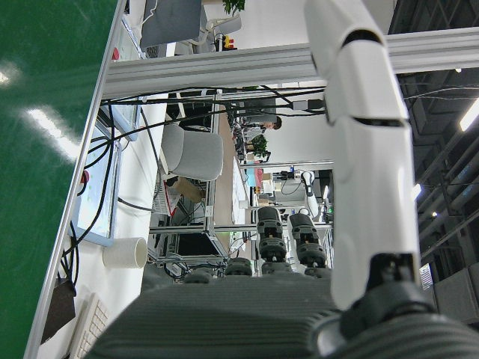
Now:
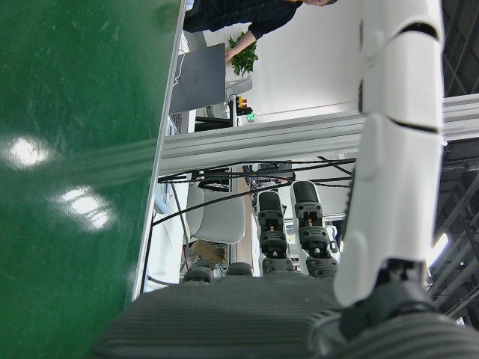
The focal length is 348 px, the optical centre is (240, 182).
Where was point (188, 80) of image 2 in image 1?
[163, 13]
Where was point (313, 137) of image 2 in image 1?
[254, 65]
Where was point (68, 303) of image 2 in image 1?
[13, 159]
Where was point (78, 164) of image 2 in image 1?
[20, 60]
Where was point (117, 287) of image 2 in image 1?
[59, 163]
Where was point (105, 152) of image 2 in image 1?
[46, 55]
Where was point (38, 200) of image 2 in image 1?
out of view
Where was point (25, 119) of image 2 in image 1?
out of view
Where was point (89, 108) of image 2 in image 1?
[30, 16]
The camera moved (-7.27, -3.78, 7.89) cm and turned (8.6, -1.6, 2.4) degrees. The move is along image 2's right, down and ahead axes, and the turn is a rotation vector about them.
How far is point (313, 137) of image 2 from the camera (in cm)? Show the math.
Match in image 1: (254, 65)
Lens distortion: small
Corrected for the turn = (254, 65) rotated by (-8.6, 1.6, -2.4) degrees = (259, 120)
Shift in x = 259 - 313 = -54 px
Pixels from centre = 259 - 240 = 19 px
Depth = (focal length * move right - pixels from centre * move ahead) / shift = (348 * (-7.27) - 19 * 7.89) / (-54) = (-2529.96 - 149.91) / (-54) = -2679.87 / (-54) = 49.6 cm
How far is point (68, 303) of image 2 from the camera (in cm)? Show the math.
Match in image 1: (13, 159)
Lens distortion: small
Corrected for the turn = (13, 159) rotated by (-8.6, 1.6, -2.4) degrees = (26, 220)
Shift in y = 220 - 303 = -83 px
Pixels from centre = 220 - 182 = 38 px
Depth = (focal length * move down - pixels from centre * move ahead) / shift = (348 * (-3.78) - 38 * 7.89) / (-83) = (-1315.44 - 299.82) / (-83) = -1615.26 / (-83) = 19.5 cm
